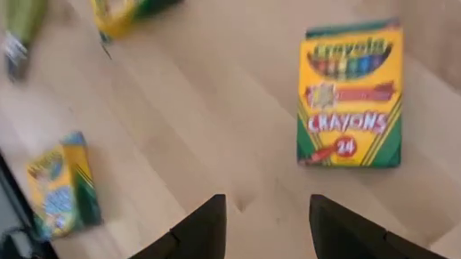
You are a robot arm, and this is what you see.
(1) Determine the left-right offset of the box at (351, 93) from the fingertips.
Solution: Right 66 millimeters
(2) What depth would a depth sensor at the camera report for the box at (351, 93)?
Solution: 208 millimeters
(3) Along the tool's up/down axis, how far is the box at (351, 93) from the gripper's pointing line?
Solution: Up 26 millimeters
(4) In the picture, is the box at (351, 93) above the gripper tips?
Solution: Yes
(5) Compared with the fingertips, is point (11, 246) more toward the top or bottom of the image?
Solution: Bottom
